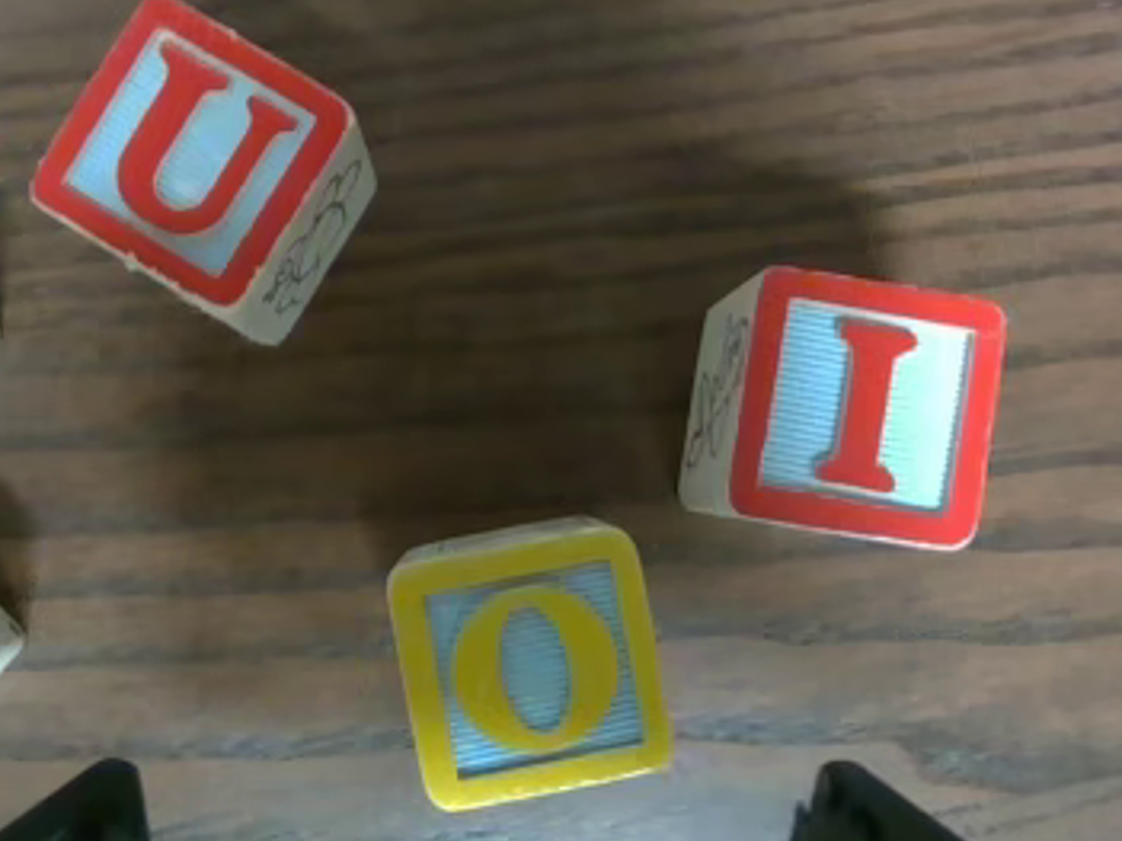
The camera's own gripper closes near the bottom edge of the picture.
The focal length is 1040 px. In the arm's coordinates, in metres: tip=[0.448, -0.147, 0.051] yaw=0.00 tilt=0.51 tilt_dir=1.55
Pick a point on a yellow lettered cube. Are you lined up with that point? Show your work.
Yellow lettered cube: at (525, 628)
Going straight down, the gripper lands at: (454, 756)
Gap right in the image ≈ 0.008 m
Gap up in the image ≈ 0.015 m
Image right, in the arm's axes = (cos(yaw), sin(yaw)) = (cos(0.00), sin(0.00)) = (1.000, 0.000)
Image up, in the arm's axes = (-sin(yaw), cos(yaw)) = (0.000, 1.000)
Move = gap right * image right + gap up * image up = 0.008 * (1.000, 0.000) + 0.015 * (0.000, 1.000) = (0.008, 0.015) m
New position = tip + move = (0.448, -0.147) + (0.008, 0.015) = (0.456, -0.132) m
Distance to move = sqrt(0.008^2 + 0.015^2) = 0.017 m
Lined up (within 0.02 m)? 0.017 < 0.02, so yes
